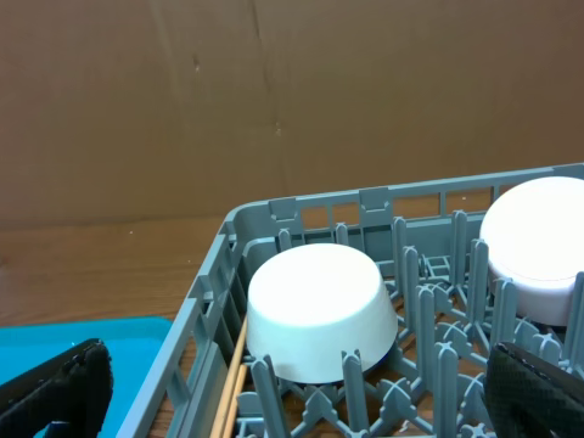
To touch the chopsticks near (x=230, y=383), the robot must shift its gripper 5.1 centimeters left, 16.6 centimeters down and 14.5 centimeters forward.
